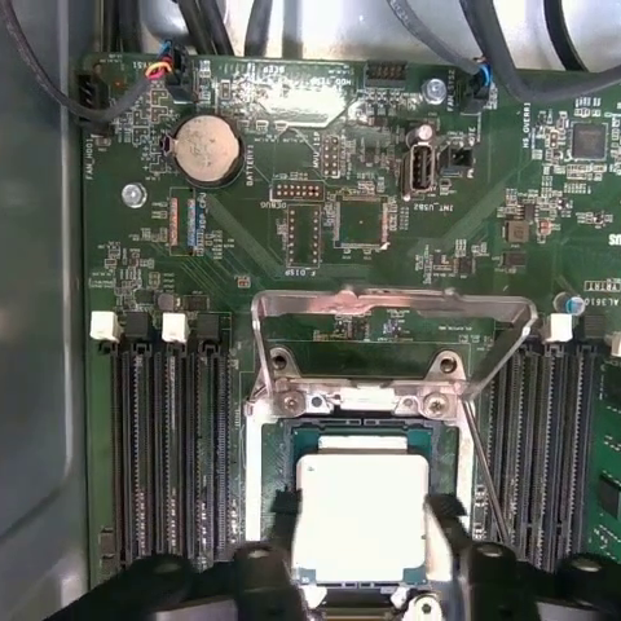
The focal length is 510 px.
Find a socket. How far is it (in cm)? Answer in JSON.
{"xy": [271, 446], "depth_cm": 17.0}
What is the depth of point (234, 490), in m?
0.171
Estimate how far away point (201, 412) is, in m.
0.168
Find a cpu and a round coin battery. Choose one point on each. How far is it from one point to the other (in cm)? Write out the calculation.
Cpu: pixel (362, 511), depth ≈ 16.6 cm
Round coin battery: pixel (206, 148), depth ≈ 15.7 cm
Offset across the image ≈ 12.5 cm
Depth offset = 16.6 - 15.7 = 0.9 cm
Straight-line distance = √(offset across the image² + depth offset²) = √(12.5² + 0.9²) = 12.5 cm
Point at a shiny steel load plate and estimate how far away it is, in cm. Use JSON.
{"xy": [390, 307], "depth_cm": 17.1}
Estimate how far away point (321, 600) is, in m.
0.174
